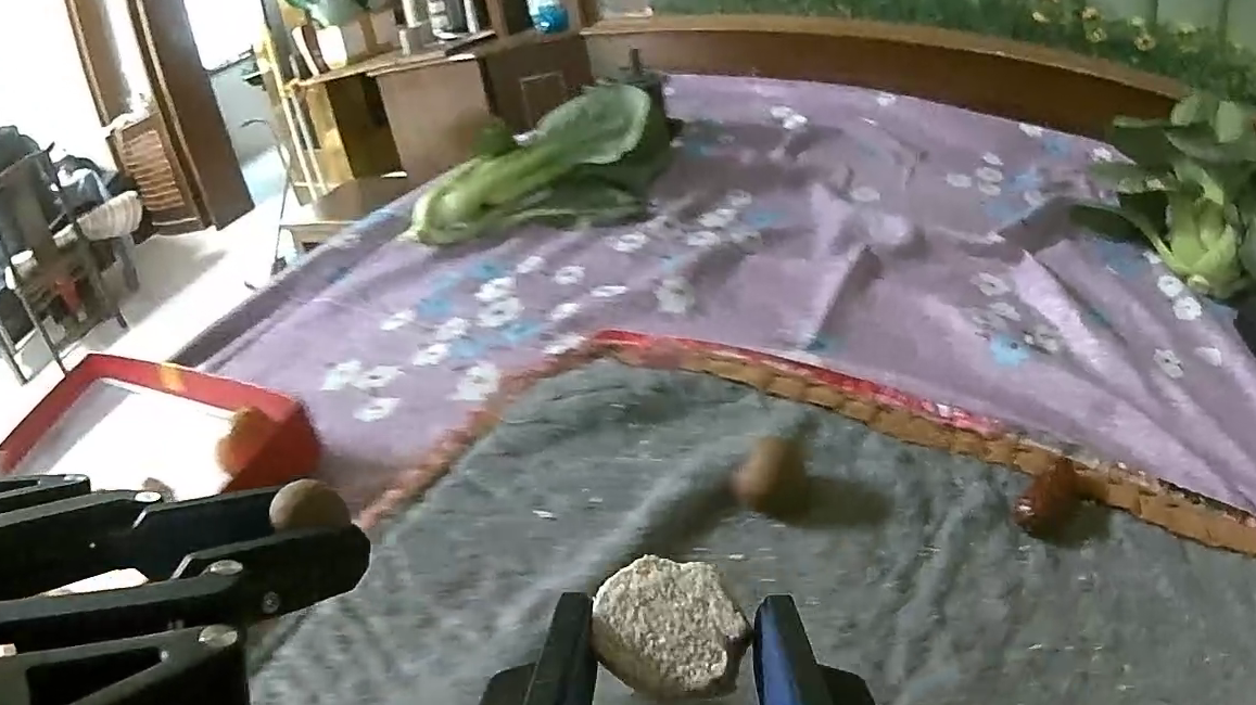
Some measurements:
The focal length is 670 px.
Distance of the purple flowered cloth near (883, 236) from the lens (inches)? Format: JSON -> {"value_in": 14.1}
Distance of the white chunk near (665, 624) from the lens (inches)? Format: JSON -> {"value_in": 4.4}
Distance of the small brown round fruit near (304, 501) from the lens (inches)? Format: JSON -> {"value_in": 6.1}
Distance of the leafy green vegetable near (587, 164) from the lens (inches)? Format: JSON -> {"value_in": 17.7}
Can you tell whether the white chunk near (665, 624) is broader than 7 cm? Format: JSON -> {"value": false}
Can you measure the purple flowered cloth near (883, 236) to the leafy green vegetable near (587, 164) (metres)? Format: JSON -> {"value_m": 0.219}
